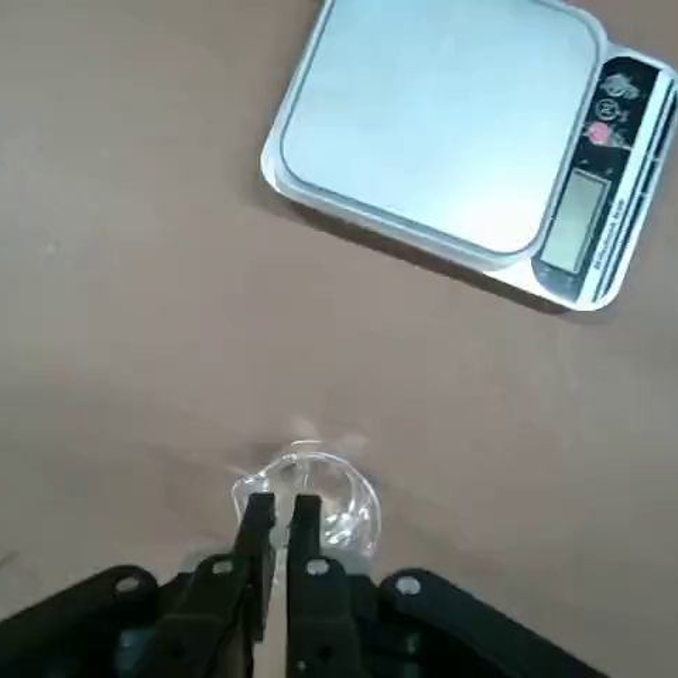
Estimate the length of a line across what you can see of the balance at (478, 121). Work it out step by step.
Real span ≈ 19.9 cm
Edges: (304, 53), (654, 190)
Apparent span = √((654 - 304)² + (190 - 53)²) = 376 px
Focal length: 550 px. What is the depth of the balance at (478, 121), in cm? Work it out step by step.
Depth = focal length · real span / apparent span = 550 · 19.9 / 376 = 29.1 cm
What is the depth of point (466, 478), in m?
0.300
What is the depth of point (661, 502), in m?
0.301
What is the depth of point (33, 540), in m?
0.294
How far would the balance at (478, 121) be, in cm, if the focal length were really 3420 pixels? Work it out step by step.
Depth = focal length · real span / apparent span = 3420 · 19.9 / 376 = 181.0 cm
